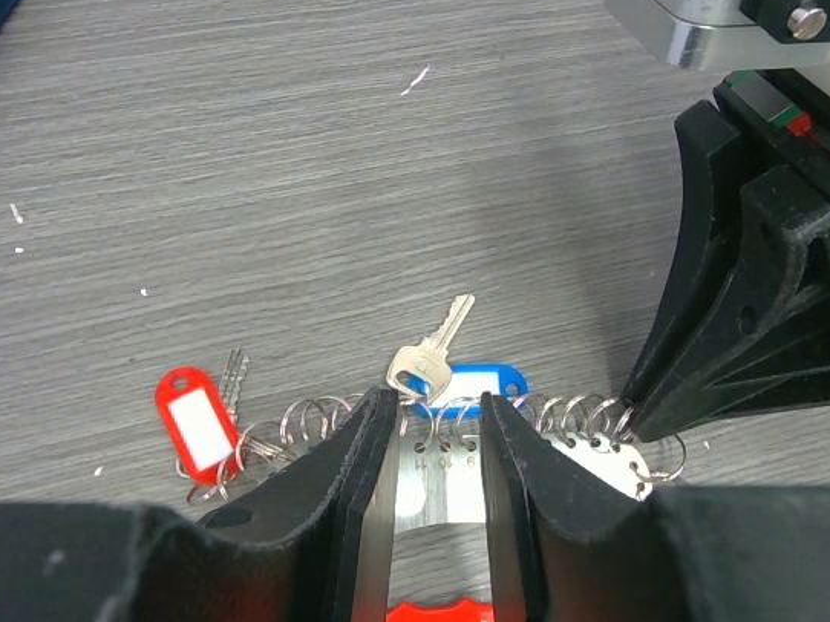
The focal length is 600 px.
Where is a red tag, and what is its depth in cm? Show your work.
Pixel: (202, 432)
Opposite edges: (174, 370), (218, 468)
Size in the image = sqrt((218 - 174)**2 + (468 - 370)**2) = 107 px
Physical size ~ 4.3 cm
Depth = focal length * physical size / size in the image = 600 * 4.3 / 107 = 24.1 cm
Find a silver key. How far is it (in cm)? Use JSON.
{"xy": [424, 362], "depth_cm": 24.4}
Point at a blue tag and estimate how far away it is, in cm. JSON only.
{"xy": [472, 379], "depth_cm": 24.3}
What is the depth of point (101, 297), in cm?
24.2
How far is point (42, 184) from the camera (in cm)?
25.6
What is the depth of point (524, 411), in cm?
24.3
